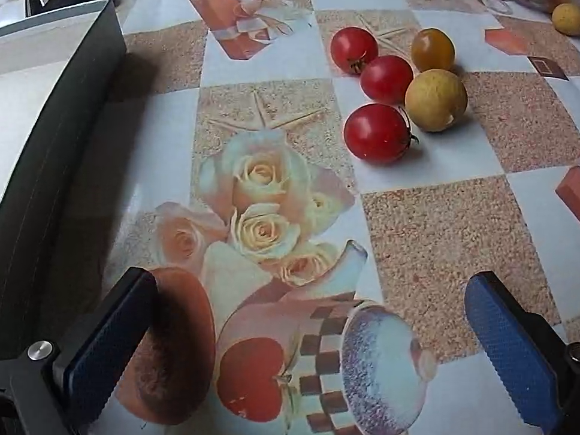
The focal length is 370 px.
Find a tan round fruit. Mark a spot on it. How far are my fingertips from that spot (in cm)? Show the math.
Where the fingertips would meet: pixel (309, 262), depth ≈ 13.1 cm
Tan round fruit: pixel (437, 99), depth ≈ 13.8 cm
Ahead = object depth - fingertip depth = 13.8 - 13.1 = 0.7 cm
Right of the fingertips ≈ 5.0 cm
Down from the fingertips ≈ -6.1 cm
Total distance = √(ahead² + right² + down²) = √(0.7² + 5.0² + (-6.1)²) = 7.9 cm
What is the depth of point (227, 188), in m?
0.137
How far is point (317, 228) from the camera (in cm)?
12.8
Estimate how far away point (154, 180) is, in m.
0.138
